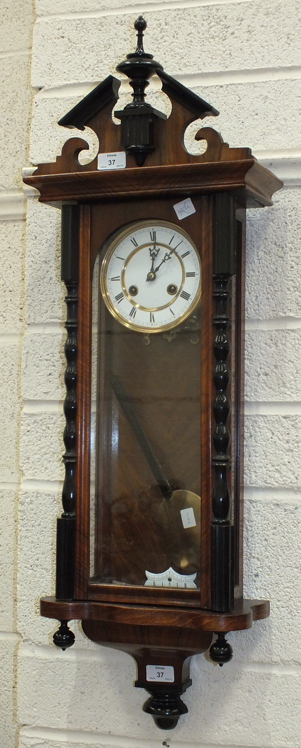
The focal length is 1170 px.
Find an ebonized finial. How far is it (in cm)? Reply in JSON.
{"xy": [138, 107], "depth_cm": 151.6}
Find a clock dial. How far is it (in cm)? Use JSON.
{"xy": [151, 276], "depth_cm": 155.5}
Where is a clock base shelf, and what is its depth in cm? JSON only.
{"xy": [157, 615], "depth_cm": 150.2}
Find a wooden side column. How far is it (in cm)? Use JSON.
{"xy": [223, 408], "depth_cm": 149.6}
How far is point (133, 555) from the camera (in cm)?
155.5
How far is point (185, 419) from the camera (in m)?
1.54
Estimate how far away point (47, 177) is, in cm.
154.9
